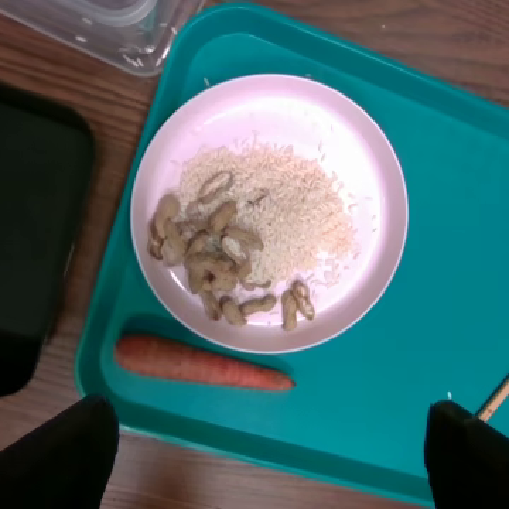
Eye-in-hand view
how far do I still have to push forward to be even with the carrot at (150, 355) around 6.9 inches
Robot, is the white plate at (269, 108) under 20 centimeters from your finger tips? no
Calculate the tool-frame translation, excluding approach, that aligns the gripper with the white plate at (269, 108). 0.1 inches to the left / 1.0 inches up
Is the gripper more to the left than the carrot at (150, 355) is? no
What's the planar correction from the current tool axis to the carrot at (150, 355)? 3.2 inches to the left / 4.8 inches down
